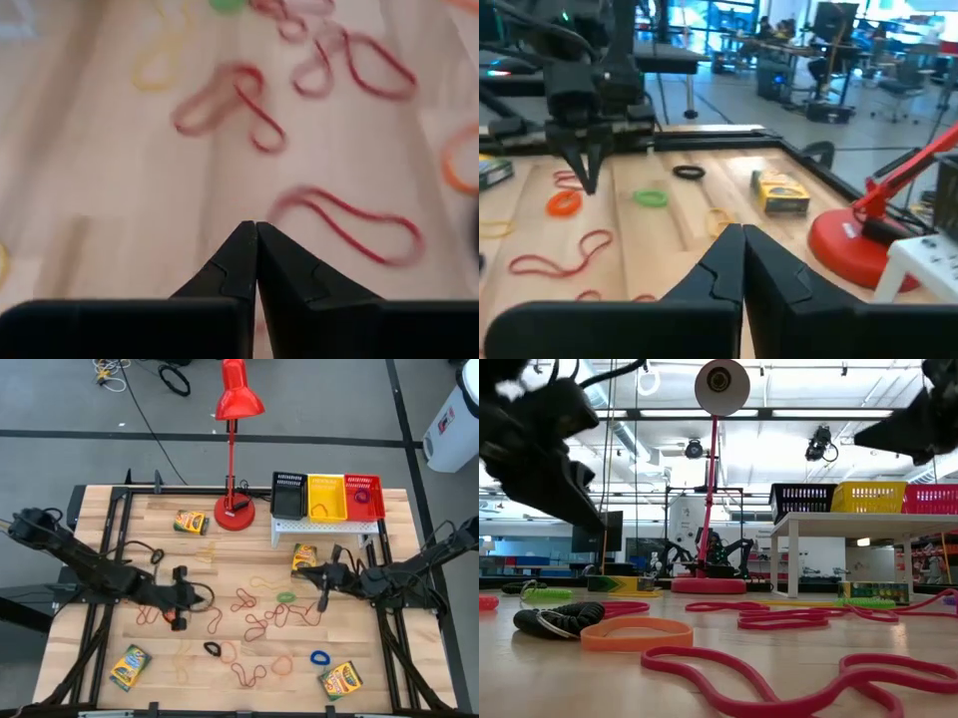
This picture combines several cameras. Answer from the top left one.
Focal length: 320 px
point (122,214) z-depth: 20 centimetres
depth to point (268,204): 19 centimetres
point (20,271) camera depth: 18 centimetres
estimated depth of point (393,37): 26 centimetres
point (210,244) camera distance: 19 centimetres
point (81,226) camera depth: 20 centimetres
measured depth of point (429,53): 24 centimetres
